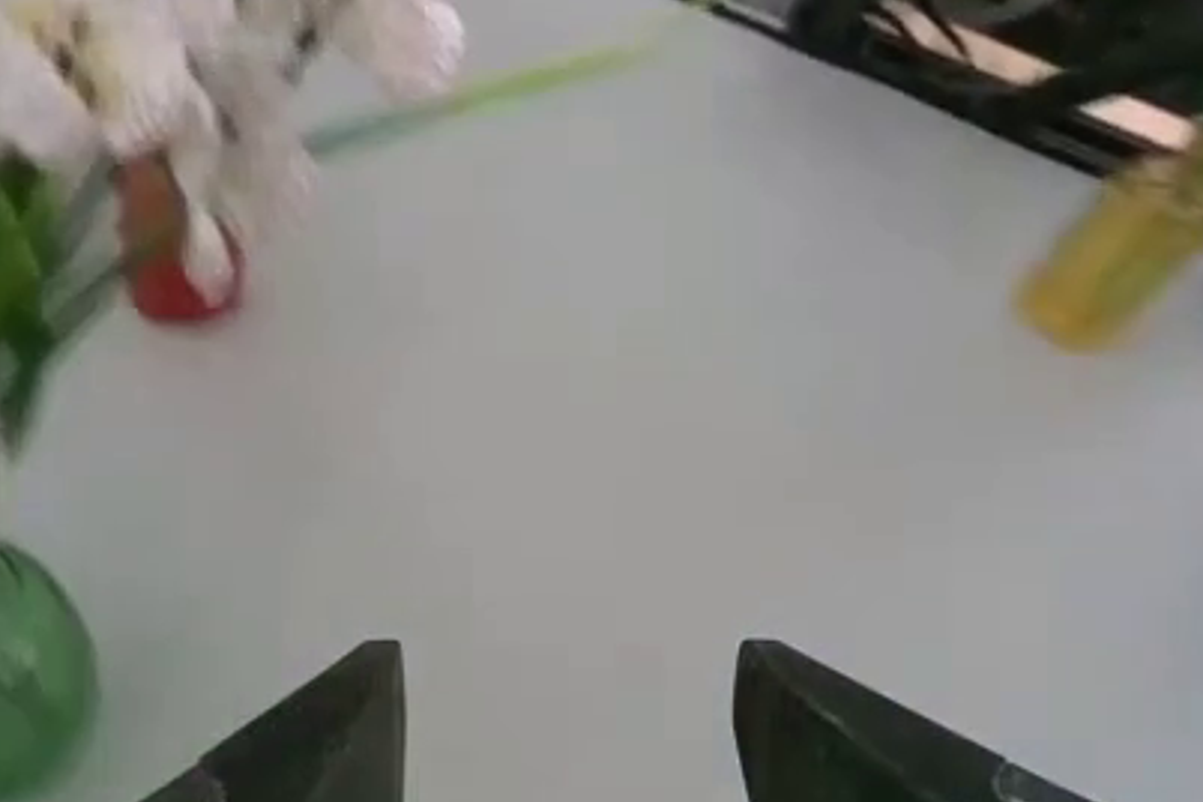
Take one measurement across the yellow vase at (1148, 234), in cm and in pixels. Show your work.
Physical size ≈ 6.0 cm
Edge pixels: (1102, 192), (1183, 267)
Apparent size = √((1183 − 1102)² + (267 − 192)²) = 110 px
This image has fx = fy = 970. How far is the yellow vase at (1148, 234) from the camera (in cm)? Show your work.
Distance = focal length × physical size / apparent size = 970 × 6.0 / 110 = 52.9 cm
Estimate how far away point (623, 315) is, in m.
0.504
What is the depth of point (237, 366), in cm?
43.0
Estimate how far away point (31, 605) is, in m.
0.267
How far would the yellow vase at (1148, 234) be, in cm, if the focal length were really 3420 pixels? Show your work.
Distance = focal length × physical size / apparent size = 3420 × 6.0 / 110 = 186.5 cm
